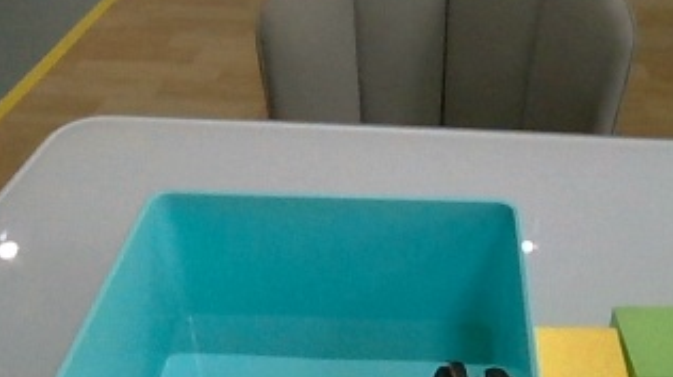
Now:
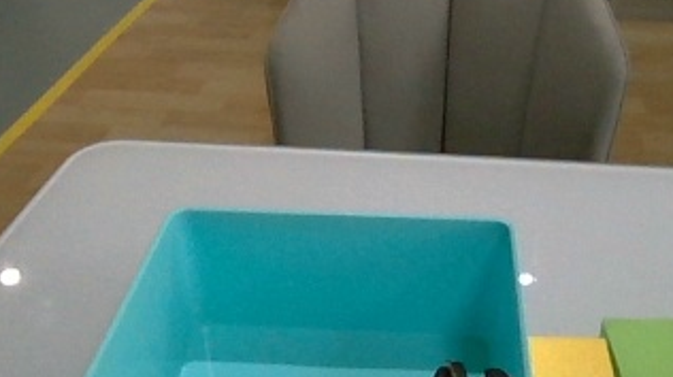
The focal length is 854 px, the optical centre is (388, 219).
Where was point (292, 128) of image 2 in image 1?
[286, 101]
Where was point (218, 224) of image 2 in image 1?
[203, 207]
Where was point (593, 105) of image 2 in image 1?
[599, 75]
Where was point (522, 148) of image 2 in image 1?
[525, 120]
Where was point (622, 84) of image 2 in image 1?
[630, 52]
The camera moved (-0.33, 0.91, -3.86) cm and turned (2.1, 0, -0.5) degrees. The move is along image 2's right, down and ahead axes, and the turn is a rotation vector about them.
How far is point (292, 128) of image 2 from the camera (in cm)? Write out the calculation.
In image 1: (286, 101)
Lens distortion: small
Without the rotation = (286, 101) rotated by (-2.1, 0, 0.5) degrees = (287, 132)
Disparity in x = 287 - 292 = -5 px, too small to triangulate
Estimated depth: about 103.1 cm
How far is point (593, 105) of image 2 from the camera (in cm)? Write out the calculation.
In image 1: (599, 75)
Lens distortion: small
Without the rotation = (599, 75) rotated by (-2.1, 0, 0.5) degrees = (599, 109)
Disparity in x = 599 - 593 = 6 px, too small to triangulate
Estimated depth: about 98.4 cm
